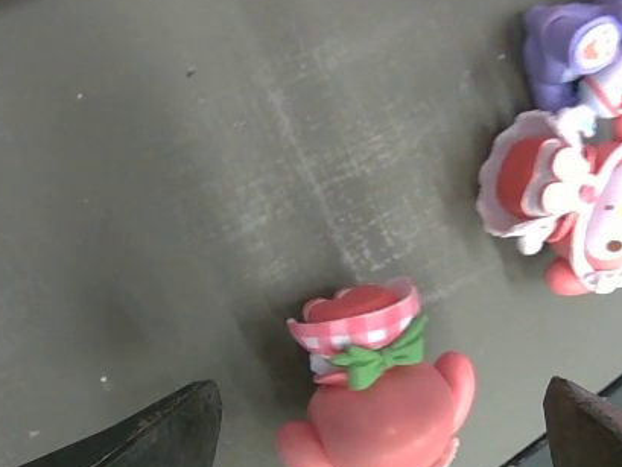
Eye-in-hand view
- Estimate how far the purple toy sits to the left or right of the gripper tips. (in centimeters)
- Right: 6 centimeters.
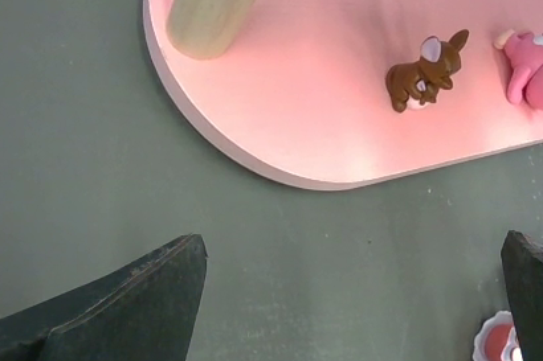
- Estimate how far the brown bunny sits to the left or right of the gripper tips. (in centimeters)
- Right: 4 centimeters.
